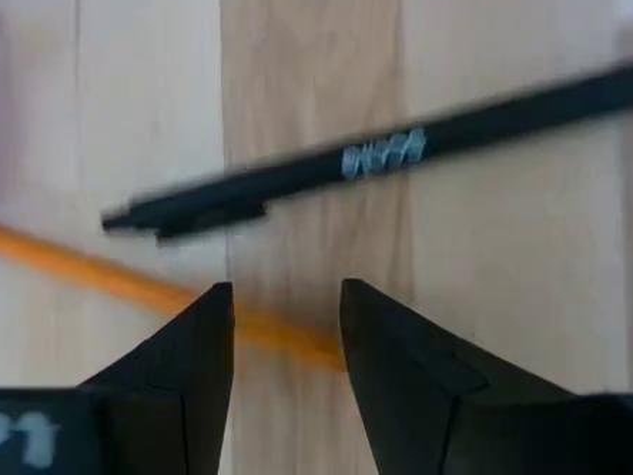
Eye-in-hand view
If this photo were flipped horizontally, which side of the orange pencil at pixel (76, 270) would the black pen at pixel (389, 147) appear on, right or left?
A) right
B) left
B) left
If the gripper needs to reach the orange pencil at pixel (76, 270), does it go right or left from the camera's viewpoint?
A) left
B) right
A) left
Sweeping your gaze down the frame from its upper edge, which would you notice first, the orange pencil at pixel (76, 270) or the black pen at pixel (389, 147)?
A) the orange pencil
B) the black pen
B) the black pen
